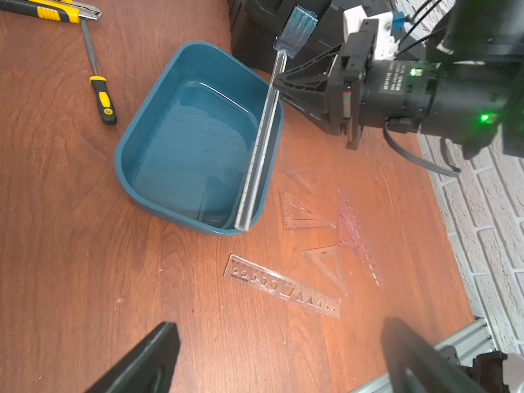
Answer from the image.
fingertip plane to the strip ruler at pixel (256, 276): 7.1 inches
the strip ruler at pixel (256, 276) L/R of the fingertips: left
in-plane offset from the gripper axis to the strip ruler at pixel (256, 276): left: 1.5 inches, down: 6.2 inches
